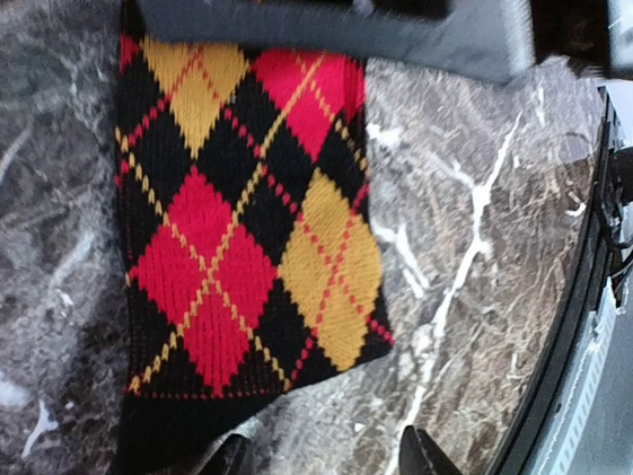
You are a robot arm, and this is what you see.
Q1. Need to know if the surface at (618, 468) is further from the camera than the argyle sock at (238, 231).
A1. Yes.

Q2. Order the surface at (238, 346) and the surface at (428, 389) by distance to the camera: which is closest?
A2. The surface at (238, 346) sits closer.

Q3. Note to self: check how much farther the surface at (613, 425) is from the camera than the surface at (209, 310).
A3. It's 21.2 cm farther away.

Q4. What is the depth value of the surface at (107, 238)?
A4. I'd estimate 9.5 cm.

Q5. Let me know the depth of the surface at (398, 230).
A5. About 15.4 cm from the camera.

